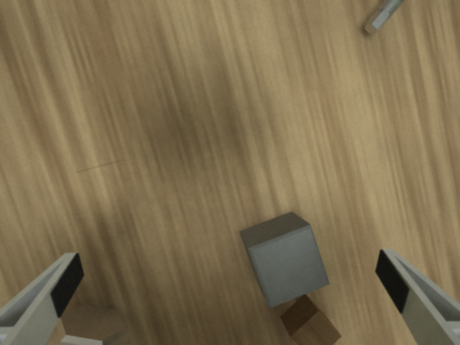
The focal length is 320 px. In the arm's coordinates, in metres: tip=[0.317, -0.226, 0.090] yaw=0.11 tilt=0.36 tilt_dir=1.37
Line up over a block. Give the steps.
Block: pixel (284, 258)
Where the gripper would land: (214, 213)
Gap right in the image ≈ 0.030 m
Gap up in the image ≈ -0.015 m
Image right, in the arm's axes = (cos(yaw), sin(yaw)) = (cos(0.11), sin(0.11)) = (0.994, 0.110)
Image up, in the arm's axes = (-sin(yaw), cos(yaw)) = (-0.110, 0.994)
Move = gap right · image right + gap up · image up = 0.030 · (0.994, 0.110) + (-0.015) · (-0.110, 0.994) = (0.031, -0.012) m
Goal = tip + move = (0.317, -0.226) + (0.031, -0.012) = (0.348, -0.238) m
Length of the move = √(0.031² + (-0.012)²) = 0.033 m
Lined up before the move (within 0.02 m)? 0.033 ≥ 0.02, so no
